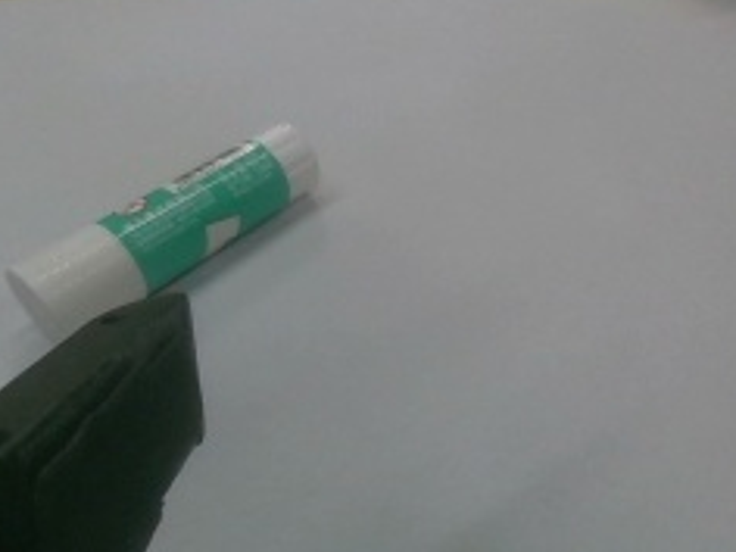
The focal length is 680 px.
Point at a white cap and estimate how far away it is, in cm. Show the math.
Pixel: (88, 279)
Opposite edges: (22, 308), (128, 255)
Size in pixels = sqrt((128 - 22)^2 + (308 - 255)^2) = 119 px
Real size ≈ 3.1 cm
Depth = focal length * real size / size in pixels = 680 * 3.1 / 119 = 17.7 cm
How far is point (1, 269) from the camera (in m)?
0.210
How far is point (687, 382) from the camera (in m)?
0.187
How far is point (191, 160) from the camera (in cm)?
25.4
